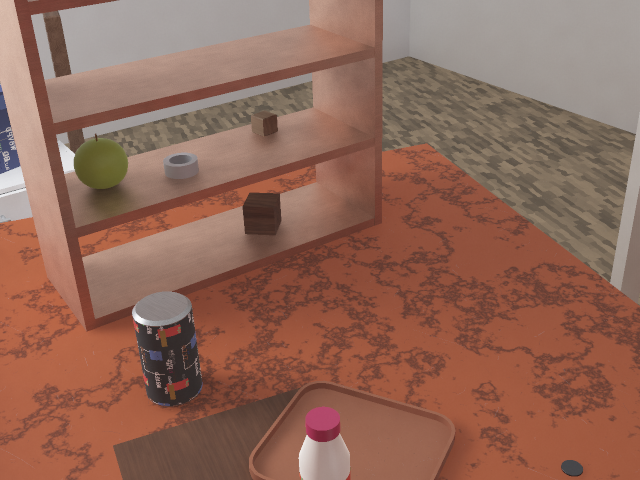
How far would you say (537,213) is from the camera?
2.878m

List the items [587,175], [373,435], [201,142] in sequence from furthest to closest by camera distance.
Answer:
[587,175], [201,142], [373,435]

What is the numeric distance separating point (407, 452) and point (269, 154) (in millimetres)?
507

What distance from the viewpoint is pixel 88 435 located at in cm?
88.9

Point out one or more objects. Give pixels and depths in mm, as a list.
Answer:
- can [168,348]: 880 mm
- tray [366,431]: 875 mm

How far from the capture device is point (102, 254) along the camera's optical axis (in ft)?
3.967

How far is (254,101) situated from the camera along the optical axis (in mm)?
4006

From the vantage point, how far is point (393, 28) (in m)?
4.432

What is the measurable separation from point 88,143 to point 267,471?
0.504 m

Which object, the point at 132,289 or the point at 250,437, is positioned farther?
the point at 132,289

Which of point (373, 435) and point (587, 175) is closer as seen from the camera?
point (373, 435)

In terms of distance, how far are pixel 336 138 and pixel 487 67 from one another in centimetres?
308.5

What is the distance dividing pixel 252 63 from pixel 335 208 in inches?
12.28

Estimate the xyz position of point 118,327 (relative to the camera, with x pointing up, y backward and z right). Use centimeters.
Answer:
(-11.7, -106.7, -27.0)

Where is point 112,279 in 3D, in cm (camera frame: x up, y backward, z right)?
(-5.7, -114.6, -29.8)

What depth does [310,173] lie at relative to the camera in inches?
57.87

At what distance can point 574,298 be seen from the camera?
109.0cm

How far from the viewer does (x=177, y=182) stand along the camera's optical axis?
1098mm
